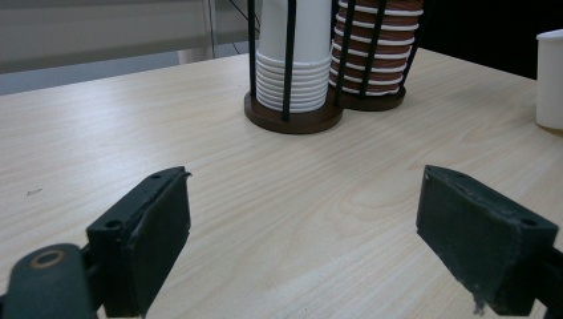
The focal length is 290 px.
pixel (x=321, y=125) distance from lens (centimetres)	28
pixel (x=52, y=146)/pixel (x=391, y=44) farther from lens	pixel (x=391, y=44)
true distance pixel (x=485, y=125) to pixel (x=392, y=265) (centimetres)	23
